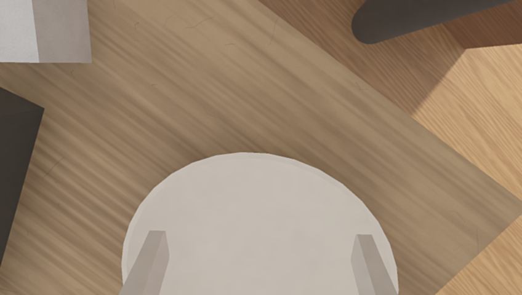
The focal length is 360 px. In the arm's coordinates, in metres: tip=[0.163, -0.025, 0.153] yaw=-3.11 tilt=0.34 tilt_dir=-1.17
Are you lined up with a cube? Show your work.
Cube: at (44, 31)
Where the gripper would land: (277, 182)
Gap right in the picture ≈ -0.112 m
Gap up in the picture ≈ 0.079 m
Picture right, in the arm's axes = (cos(yaw), sin(yaw)) = (cos(-3.11), sin(-3.11)) = (-1.000, -0.032)
Picture up, in the arm's axes = (-sin(yaw), cos(yaw)) = (0.032, -1.000)
Move = gap right * picture right + gap up * picture up = -0.112 * (-1.000, -0.032) + 0.079 * (0.032, -1.000) = (0.115, -0.075) m
New position = tip + move = (0.163, -0.025) + (0.115, -0.075) = (0.278, -0.100) m
Distance to move = sqrt(0.115^2 + (-0.075)^2) = 0.137 m
Lined up (within 0.02 m)? 0.137 >= 0.02, so no
